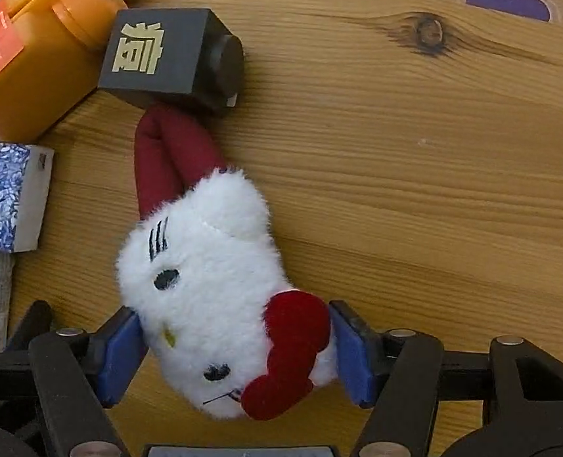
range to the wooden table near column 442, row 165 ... 16 centimetres
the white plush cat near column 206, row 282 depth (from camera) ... 13 centimetres
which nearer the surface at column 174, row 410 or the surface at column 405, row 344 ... the surface at column 405, row 344
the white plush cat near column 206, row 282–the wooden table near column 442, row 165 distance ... 9 centimetres
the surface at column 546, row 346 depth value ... 14 centimetres
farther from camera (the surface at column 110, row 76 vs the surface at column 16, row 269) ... the surface at column 16, row 269
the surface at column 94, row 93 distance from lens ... 19 centimetres
